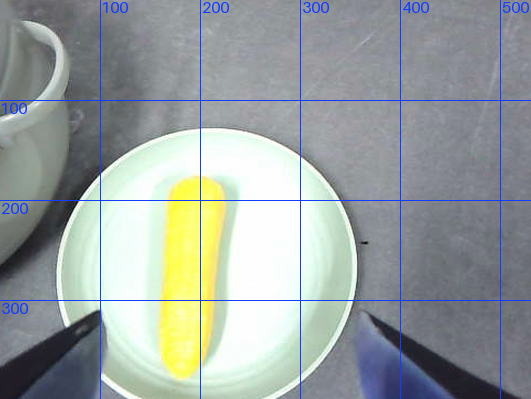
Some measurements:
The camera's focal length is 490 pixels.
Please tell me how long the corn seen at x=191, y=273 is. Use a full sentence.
In the real world, the longest dimension of the corn seen at x=191, y=273 is about 5.2 inches.
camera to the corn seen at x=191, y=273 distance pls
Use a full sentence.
The corn seen at x=191, y=273 is at a depth of 12.3 inches.
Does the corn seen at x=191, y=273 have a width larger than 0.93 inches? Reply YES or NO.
YES.
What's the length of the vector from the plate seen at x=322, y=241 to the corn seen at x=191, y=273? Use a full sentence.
The real-world distance between the plate seen at x=322, y=241 and the corn seen at x=191, y=273 is approximately 3.9 inches.
